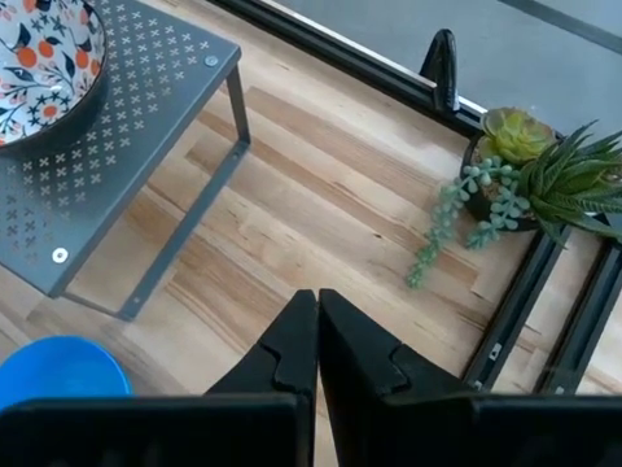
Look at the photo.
Of pixel (117, 173) and pixel (599, 53), the one in front from the camera's view is pixel (117, 173).
Along the camera's viewing axis, pixel (353, 51) is 0.468 meters out.
The distance from the camera to pixel (515, 357) is 0.370 meters.
